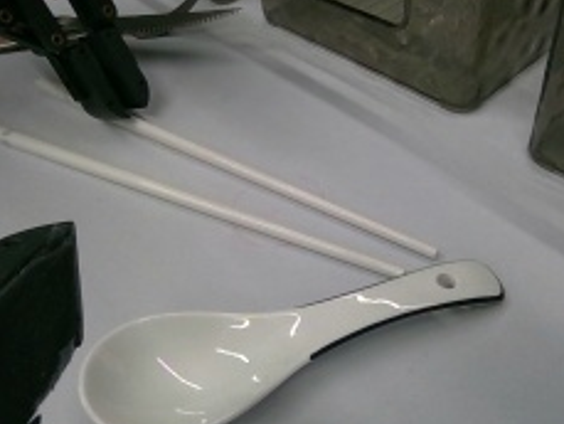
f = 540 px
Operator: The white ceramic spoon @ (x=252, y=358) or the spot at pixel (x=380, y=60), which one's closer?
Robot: the white ceramic spoon @ (x=252, y=358)
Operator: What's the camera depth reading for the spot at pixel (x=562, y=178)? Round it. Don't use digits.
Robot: twenty centimetres
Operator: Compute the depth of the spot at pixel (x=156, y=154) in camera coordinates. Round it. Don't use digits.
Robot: twenty-five centimetres
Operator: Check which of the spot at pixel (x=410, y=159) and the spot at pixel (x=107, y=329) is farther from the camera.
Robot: the spot at pixel (x=410, y=159)
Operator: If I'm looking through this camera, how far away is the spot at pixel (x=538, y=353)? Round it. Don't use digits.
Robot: sixteen centimetres
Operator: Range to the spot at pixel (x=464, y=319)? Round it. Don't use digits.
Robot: seventeen centimetres
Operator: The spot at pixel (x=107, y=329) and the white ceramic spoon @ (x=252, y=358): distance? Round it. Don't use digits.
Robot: six centimetres
